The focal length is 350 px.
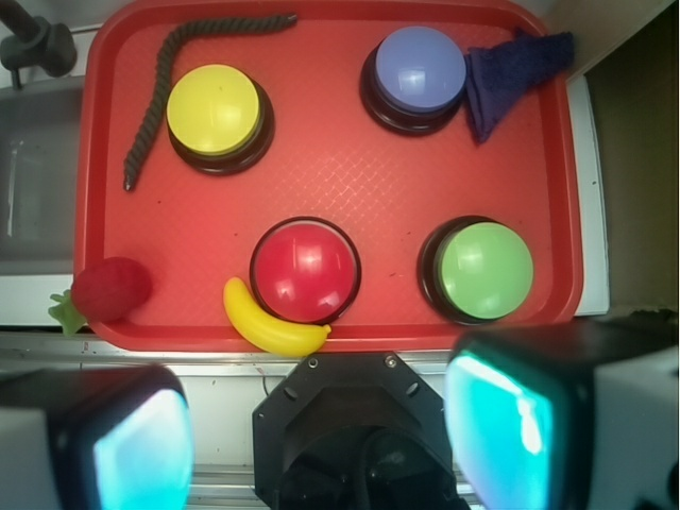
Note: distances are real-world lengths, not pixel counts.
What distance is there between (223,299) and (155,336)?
2.28 inches

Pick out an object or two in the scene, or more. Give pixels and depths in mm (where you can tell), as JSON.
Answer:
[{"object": "toy banana", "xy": [271, 325], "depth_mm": 251}, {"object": "dark green rope", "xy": [165, 73]}, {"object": "yellow button", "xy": [214, 108], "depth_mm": 252}, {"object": "red tray", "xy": [350, 171], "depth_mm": 287}, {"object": "purple button", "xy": [421, 69], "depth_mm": 257}, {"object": "green button", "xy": [485, 268], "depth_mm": 250}]

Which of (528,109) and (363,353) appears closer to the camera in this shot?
(363,353)

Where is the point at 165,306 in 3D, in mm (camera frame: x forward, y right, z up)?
(274, -124, -37)

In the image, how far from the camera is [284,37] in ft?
0.962

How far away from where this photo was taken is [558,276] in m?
0.290

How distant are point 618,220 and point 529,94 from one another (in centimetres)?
13.7

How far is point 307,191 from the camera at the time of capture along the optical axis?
0.285 meters

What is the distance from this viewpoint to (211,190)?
0.281 metres

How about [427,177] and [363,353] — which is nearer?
[363,353]

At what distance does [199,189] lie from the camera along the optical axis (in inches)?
11.04

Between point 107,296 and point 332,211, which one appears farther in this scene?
point 332,211

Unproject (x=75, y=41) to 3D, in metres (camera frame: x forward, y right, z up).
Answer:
(0.284, -0.219, 0.194)

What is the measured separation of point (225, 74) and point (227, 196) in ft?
0.296

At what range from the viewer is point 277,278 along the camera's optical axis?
0.789 ft

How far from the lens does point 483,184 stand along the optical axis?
0.292 m

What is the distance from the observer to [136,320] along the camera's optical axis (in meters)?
0.272

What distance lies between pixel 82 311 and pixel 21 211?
11.4cm
